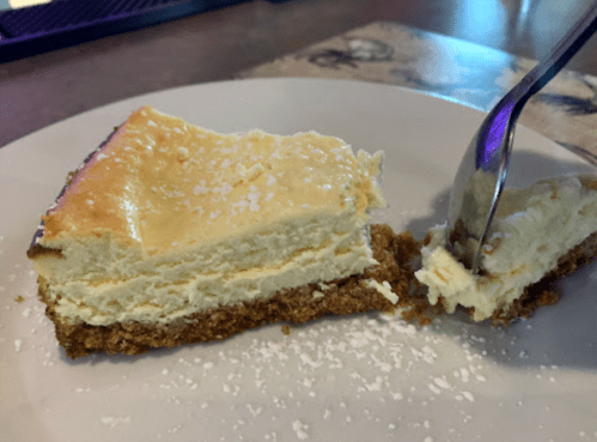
At what distance from the camera does the graham cracker crust at (254, 312) appear? Round it. Reply in plain English. -> The graham cracker crust at (254, 312) lies at roughly 16 cm from the camera.
does the camera sit more than 20 cm from the point at (95, 364) -> Nope
What is the Euclidean distance between the graham cracker crust at (254, 312) and the point at (342, 102)? Round it. Reply in plain English. -> The vector from the graham cracker crust at (254, 312) to the point at (342, 102) has a length of 9 cm.
Is the point at (381, 339) more remote from the camera than the point at (342, 102)? -> Nope
The point at (250, 109): more than 9.4 cm from the lens or not? -> Yep
Roughly how far is the point at (95, 364) from the point at (250, 109) in the actual scene? Round it. Reply in plain English. -> The distance from the point at (95, 364) to the point at (250, 109) is 10 cm.
